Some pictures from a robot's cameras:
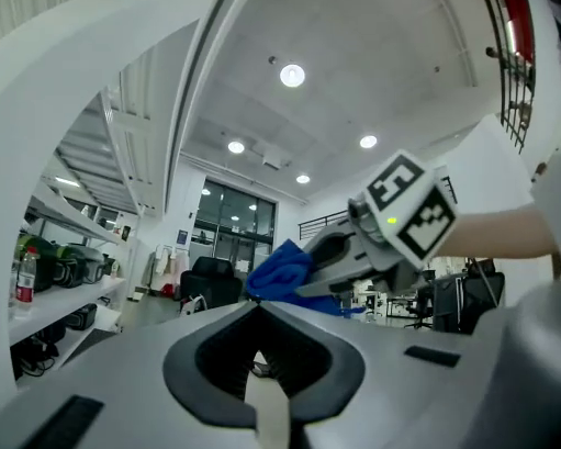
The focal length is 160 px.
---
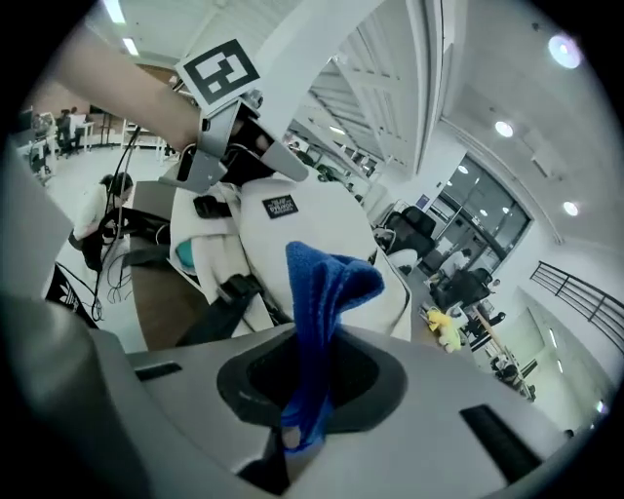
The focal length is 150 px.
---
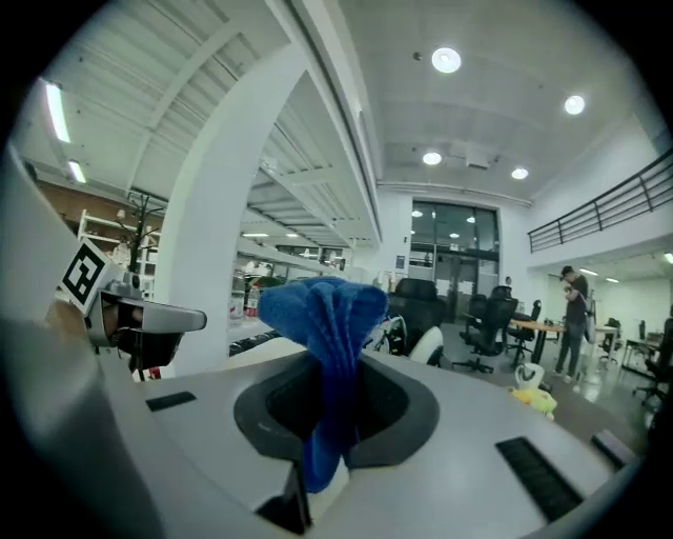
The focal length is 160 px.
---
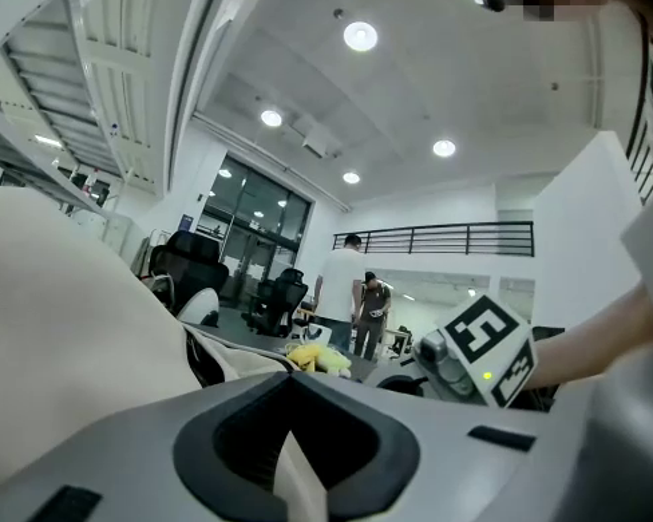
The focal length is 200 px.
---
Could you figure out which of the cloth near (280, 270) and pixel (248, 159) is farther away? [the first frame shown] pixel (248, 159)
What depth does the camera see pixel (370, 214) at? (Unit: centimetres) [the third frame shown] 310 cm
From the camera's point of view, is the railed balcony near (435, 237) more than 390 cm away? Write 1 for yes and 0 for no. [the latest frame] 1
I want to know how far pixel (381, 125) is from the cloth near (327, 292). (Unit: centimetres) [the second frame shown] 416 cm
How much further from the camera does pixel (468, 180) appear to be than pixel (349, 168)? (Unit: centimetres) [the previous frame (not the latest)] 247 cm
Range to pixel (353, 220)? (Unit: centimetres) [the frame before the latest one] 396 cm
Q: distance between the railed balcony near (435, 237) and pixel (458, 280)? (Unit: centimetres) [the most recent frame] 121 cm
